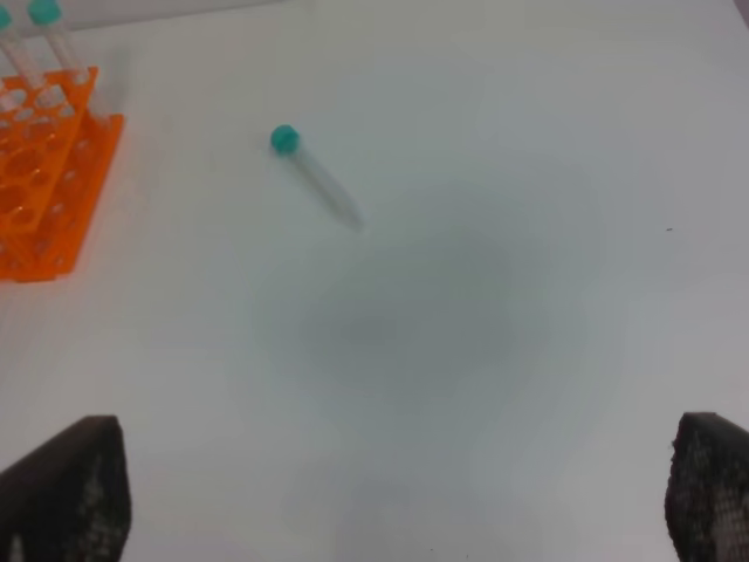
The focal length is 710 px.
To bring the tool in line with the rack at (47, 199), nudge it left.
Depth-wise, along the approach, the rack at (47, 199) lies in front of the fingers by 37 centimetres.
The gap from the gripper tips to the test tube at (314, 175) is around 44 centimetres.
